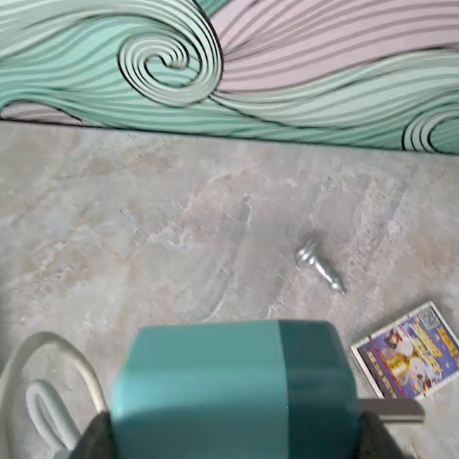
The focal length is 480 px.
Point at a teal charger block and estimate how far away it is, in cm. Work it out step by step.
Pixel: (232, 399)
Edges: (117, 451), (354, 451)
Span in the image = 354 - 117 = 237 px
Actual span ~ 4.1 cm
Depth = focal length * actual span / span in the image = 480 * 4.1 / 237 = 8.3 cm
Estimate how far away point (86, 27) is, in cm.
49.7
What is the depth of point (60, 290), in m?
0.46
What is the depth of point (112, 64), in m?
0.53
